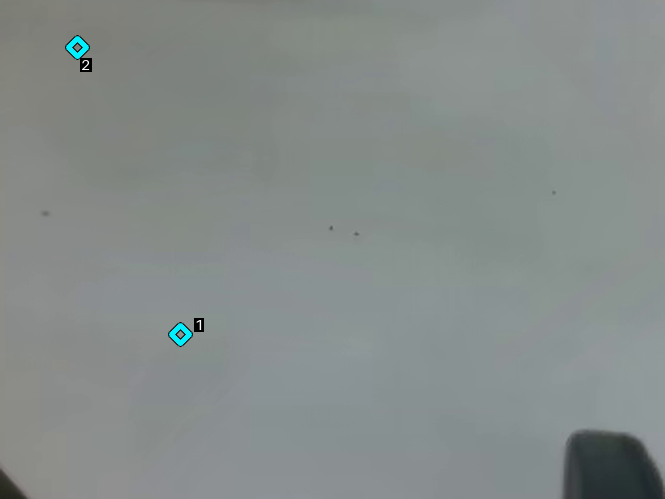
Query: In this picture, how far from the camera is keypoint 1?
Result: 42.4 cm.
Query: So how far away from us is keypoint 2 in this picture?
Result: 46.4 cm.
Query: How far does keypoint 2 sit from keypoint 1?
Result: 12.6 cm.
